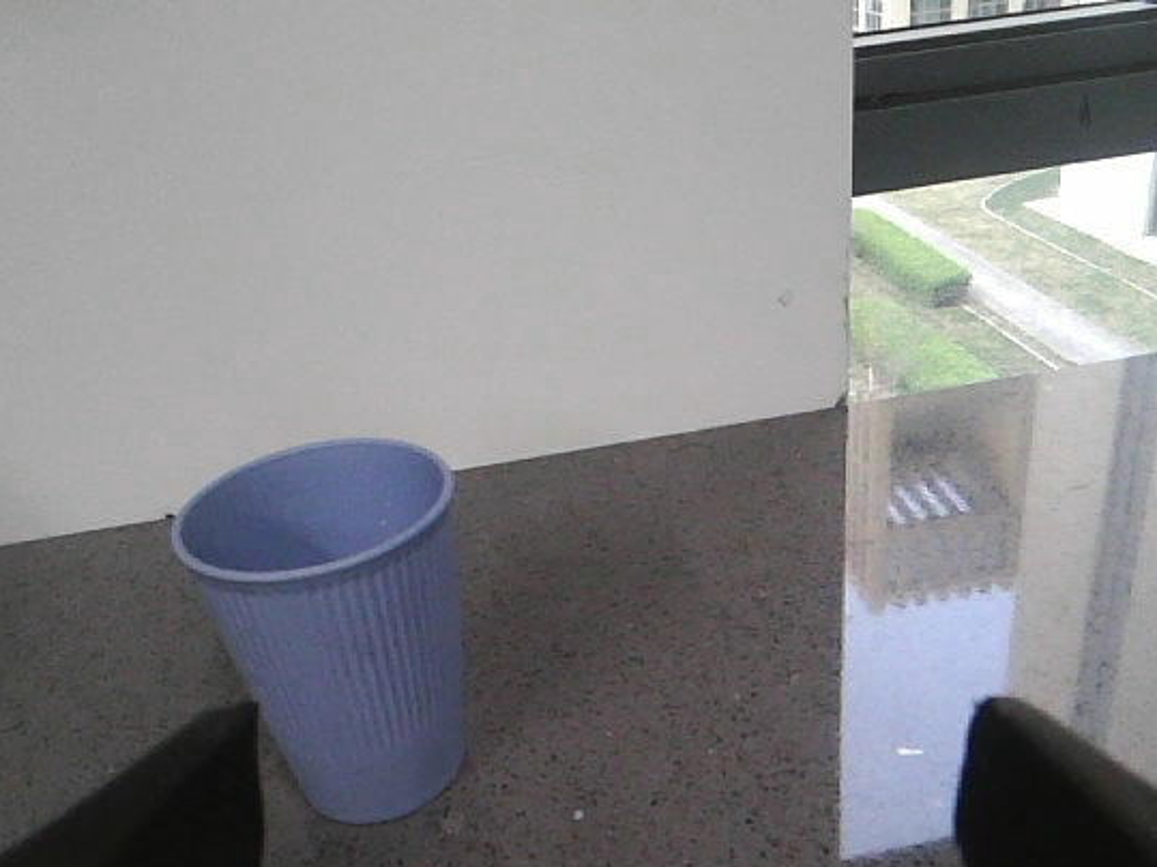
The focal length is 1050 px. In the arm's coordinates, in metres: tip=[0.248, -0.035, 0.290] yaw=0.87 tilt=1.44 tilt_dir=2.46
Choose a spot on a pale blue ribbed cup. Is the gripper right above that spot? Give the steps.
Pale blue ribbed cup: pixel (297, 531)
Going straight down, the gripper lands: below the image
Gap right in the image ≈ -0.117 m
Gap up in the image ≈ 0.214 m
Image right, in the arm's axes = (cos(yaw), sin(yaw)) = (cos(0.87), sin(0.87)) = (0.645, 0.764)
Image up, in the arm's axes = (-sin(yaw), cos(yaw)) = (-0.764, 0.645)
Move = gap right × image right + gap up × image up = -0.117 × (0.645, 0.764) + 0.214 × (-0.764, 0.645) = (-0.239, 0.049) m
New position = tip + move = (0.248, -0.035) + (-0.239, 0.049) = (0.009, 0.014) m
Length of the move = √((-0.239)² + 0.049²) = 0.244 m
Lined up (within 0.02 m)? 0.244 ≥ 0.02, so no
